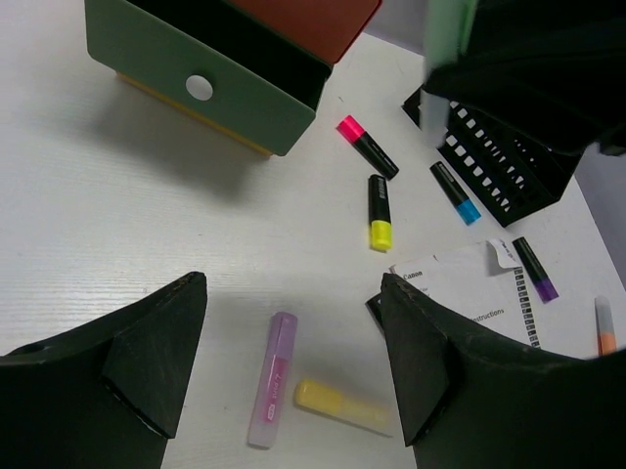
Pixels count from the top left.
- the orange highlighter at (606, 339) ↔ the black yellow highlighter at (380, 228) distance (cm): 44.7
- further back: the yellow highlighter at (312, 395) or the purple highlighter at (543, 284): purple highlighter
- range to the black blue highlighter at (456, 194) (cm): 57.4
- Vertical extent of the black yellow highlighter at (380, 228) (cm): 1.6
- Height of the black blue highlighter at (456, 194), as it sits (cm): 1.5
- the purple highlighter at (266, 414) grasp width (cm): 2.4
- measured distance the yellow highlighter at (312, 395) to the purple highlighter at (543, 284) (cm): 43.5
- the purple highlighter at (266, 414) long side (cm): 11.8
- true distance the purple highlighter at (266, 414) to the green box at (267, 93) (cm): 27.3
